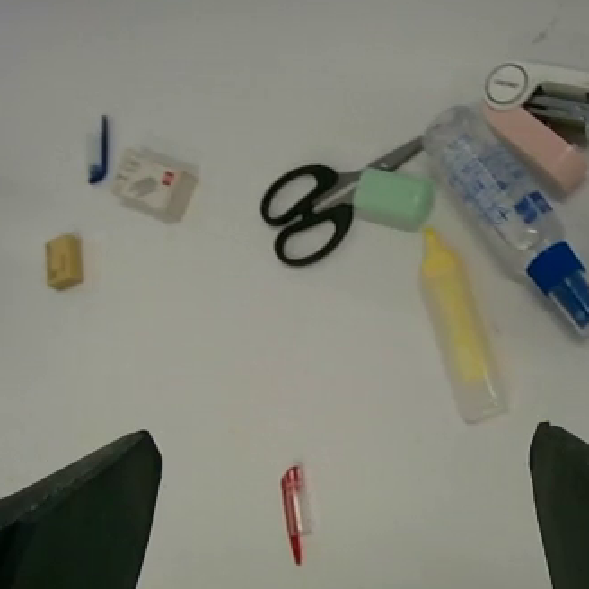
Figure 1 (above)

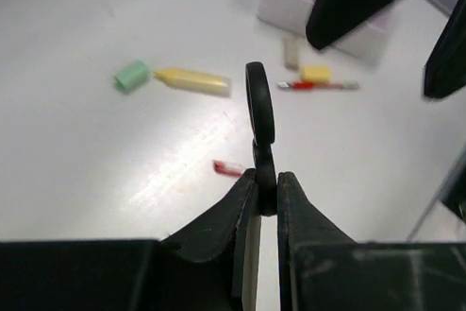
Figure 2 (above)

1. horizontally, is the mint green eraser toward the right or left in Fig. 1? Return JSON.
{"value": "right"}
